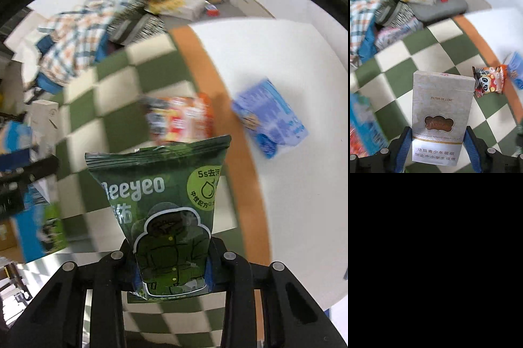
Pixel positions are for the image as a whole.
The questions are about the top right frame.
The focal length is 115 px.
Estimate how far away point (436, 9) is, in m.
0.586
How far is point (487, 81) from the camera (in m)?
0.211
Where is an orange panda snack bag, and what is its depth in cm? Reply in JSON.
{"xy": [489, 81], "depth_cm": 21.1}
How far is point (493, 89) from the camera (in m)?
0.216
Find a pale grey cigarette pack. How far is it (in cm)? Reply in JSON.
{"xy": [441, 113], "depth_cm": 10.3}
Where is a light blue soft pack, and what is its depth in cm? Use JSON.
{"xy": [519, 72], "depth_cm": 22.8}
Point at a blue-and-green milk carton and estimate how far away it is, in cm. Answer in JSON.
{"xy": [361, 113], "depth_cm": 17.4}
